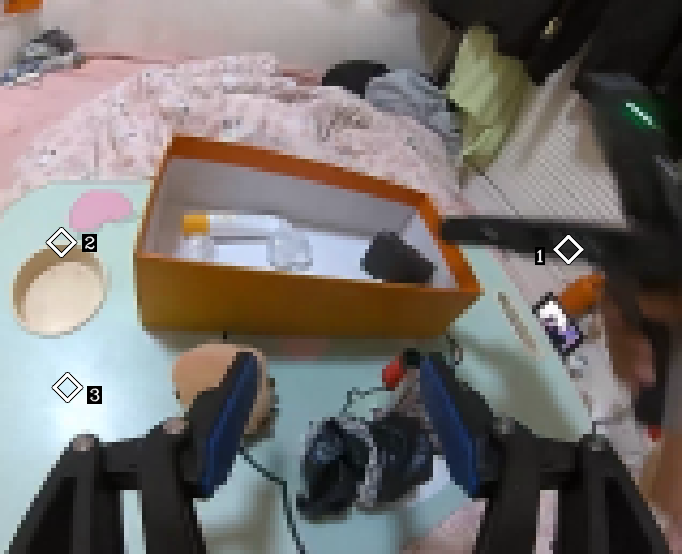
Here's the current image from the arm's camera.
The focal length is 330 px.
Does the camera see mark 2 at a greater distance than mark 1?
yes
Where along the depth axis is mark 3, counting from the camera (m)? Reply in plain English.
The camera sees mark 3 at a depth of 0.136 metres.
